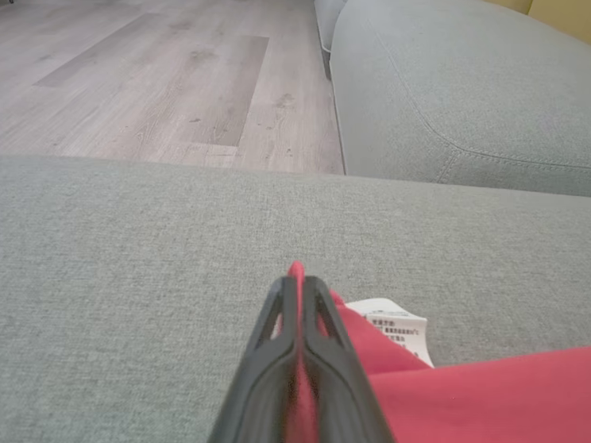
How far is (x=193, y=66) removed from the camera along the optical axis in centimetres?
161.6

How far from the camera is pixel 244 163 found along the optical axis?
1027 millimetres

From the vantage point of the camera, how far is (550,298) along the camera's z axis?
0.602 feet

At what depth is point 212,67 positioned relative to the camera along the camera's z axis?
1622 mm

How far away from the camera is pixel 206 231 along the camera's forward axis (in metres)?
0.213

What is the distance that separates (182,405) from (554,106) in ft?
1.821

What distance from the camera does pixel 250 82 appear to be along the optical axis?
4.956ft

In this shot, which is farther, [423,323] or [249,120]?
[249,120]

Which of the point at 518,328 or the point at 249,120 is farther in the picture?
the point at 249,120

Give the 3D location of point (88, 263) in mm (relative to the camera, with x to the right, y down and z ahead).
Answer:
(-100, 20, 186)

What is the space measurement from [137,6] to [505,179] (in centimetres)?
261.4

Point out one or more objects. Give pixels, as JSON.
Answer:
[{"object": "white care label", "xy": [392, 328]}]

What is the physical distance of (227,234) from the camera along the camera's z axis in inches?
8.31

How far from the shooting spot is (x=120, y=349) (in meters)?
0.147

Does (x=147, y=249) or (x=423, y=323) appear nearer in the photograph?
(x=423, y=323)

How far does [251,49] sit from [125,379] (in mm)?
1946

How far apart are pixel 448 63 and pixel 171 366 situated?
625mm

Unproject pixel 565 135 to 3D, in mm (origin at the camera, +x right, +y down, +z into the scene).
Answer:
(311, -99, 450)
